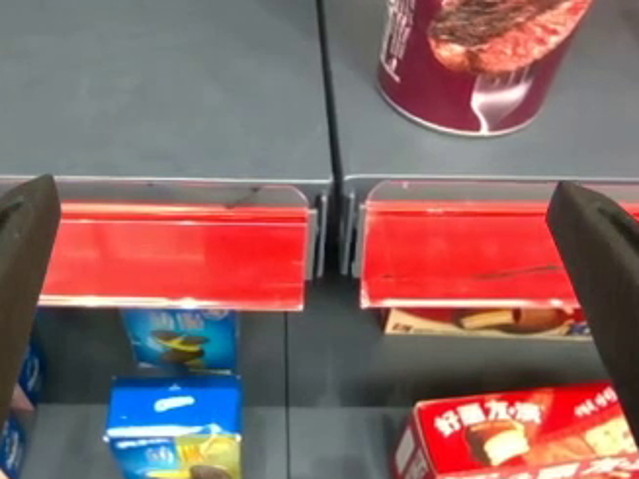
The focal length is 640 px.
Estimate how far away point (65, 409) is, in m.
0.579
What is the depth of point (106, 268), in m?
0.226
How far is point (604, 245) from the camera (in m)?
0.103
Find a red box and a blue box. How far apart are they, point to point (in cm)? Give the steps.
Red box: at (503, 452), depth ≈ 45.8 cm
Blue box: at (172, 423), depth ≈ 44.8 cm
Difference across the image ≈ 23.7 cm
Depth difference = 45.8 - 44.8 = 1.0 cm
Straight-line distance = √(difference across the image² + depth difference²) = √(23.7² + 1.0²) = 23.7 cm
